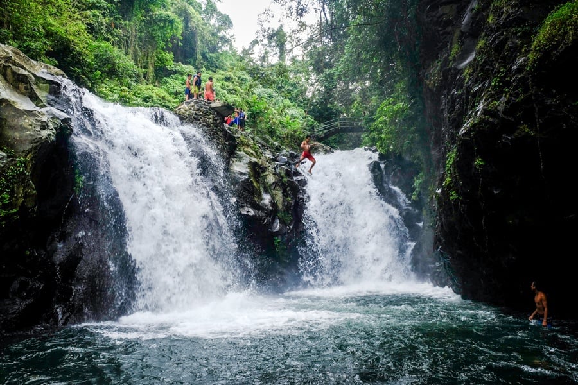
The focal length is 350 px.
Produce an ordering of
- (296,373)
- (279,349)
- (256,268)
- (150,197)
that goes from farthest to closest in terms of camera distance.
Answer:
(256,268) → (150,197) → (279,349) → (296,373)

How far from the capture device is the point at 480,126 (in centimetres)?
777

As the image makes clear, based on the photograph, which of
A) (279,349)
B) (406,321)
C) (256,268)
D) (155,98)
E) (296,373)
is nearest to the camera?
(296,373)

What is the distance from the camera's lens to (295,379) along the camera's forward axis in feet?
15.0

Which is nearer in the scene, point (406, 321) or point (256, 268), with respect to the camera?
point (406, 321)

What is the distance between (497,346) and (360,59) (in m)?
13.5

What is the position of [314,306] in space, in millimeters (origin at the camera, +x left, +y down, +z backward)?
(-749, 3365, -10188)

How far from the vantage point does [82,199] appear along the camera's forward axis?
8.99 meters

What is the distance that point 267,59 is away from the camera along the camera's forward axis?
12.6 meters

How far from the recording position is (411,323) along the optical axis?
7.64 m

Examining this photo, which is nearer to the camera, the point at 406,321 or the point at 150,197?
the point at 406,321

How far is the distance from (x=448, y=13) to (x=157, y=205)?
38.0 feet

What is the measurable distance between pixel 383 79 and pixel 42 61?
43.6 ft

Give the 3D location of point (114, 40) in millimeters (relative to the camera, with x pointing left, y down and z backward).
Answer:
(8999, -7872, -17812)

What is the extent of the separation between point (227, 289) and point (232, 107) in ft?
26.7

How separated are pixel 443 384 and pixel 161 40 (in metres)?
22.9

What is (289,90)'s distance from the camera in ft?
98.4

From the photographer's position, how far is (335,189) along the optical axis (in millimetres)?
18141

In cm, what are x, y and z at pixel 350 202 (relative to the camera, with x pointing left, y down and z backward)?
(-320, 51, -1783)

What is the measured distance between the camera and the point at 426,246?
50.8 ft

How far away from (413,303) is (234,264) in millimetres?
6141

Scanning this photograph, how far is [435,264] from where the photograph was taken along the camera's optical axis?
14.4 metres
